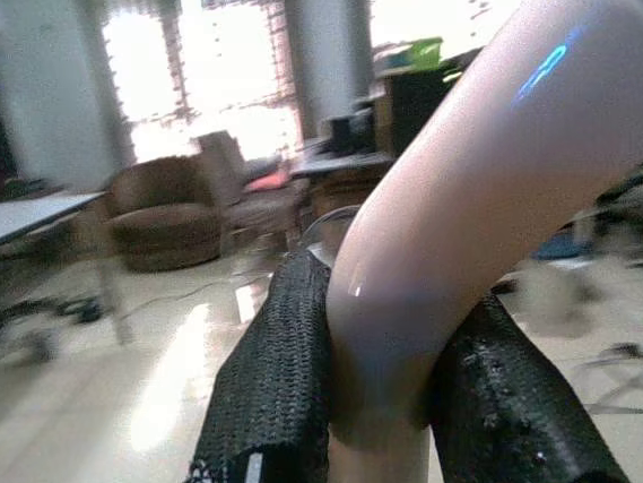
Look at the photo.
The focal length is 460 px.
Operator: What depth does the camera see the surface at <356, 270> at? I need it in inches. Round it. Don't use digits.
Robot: Three inches.
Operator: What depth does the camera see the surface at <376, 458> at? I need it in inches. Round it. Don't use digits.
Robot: Three inches.
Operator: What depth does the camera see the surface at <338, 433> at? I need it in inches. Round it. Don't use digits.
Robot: Three inches.
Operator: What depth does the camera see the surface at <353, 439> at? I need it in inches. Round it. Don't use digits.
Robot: Three inches.
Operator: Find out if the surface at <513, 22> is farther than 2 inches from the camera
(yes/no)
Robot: Yes.
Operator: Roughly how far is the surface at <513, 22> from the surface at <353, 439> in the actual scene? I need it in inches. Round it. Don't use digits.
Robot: Three inches.
